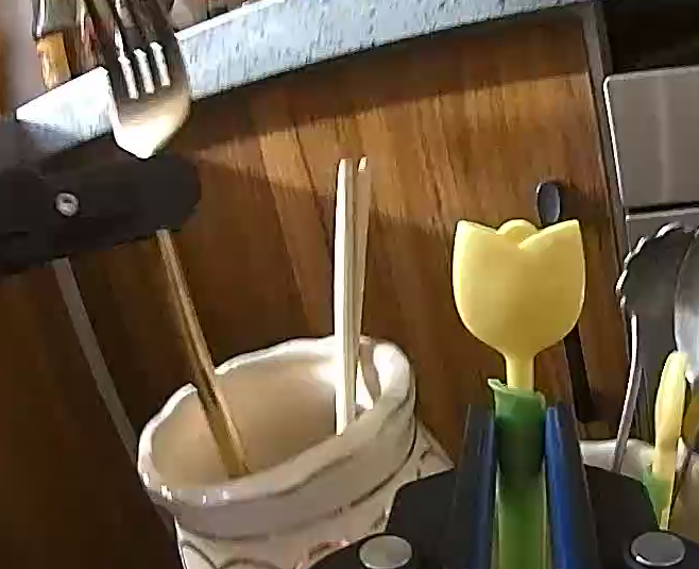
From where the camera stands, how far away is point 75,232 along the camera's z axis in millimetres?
147

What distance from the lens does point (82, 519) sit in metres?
0.560

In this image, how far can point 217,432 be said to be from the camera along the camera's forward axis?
0.195 metres

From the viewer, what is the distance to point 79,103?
1.487 ft

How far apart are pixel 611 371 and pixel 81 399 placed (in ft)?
1.536

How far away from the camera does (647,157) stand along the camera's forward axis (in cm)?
31.8

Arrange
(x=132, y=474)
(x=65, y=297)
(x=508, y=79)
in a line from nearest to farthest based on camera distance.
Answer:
(x=508, y=79), (x=65, y=297), (x=132, y=474)

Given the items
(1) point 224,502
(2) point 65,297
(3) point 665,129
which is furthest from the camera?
(2) point 65,297

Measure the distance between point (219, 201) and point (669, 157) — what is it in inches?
11.77

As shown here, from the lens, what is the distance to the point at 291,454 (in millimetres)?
212

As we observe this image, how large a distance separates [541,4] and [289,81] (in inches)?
6.69

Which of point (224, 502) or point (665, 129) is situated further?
point (665, 129)

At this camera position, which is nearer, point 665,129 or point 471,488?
point 471,488

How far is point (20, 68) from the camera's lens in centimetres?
87.0

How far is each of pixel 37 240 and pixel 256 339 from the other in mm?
354

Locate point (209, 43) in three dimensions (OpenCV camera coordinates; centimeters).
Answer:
(-9.2, -14.6, 38.2)

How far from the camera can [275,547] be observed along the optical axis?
0.491 feet

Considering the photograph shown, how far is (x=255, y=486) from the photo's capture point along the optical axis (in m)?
0.144

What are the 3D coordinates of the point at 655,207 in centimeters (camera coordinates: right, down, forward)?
(16.7, -4.2, 33.0)

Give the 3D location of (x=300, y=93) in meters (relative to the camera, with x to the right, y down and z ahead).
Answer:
(-0.034, -0.118, 0.398)

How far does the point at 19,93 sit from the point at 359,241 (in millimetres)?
907

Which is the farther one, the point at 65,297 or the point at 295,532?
the point at 65,297

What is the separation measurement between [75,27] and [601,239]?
0.743 meters
